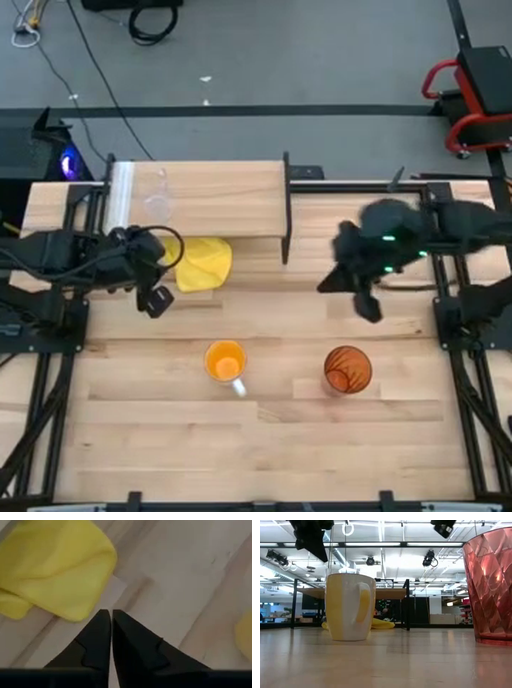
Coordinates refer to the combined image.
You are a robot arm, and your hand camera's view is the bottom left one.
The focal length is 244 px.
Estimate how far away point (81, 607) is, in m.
0.302
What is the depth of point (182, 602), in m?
0.309
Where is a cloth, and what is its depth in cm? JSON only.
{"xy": [48, 569], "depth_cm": 31.3}
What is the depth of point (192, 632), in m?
0.299
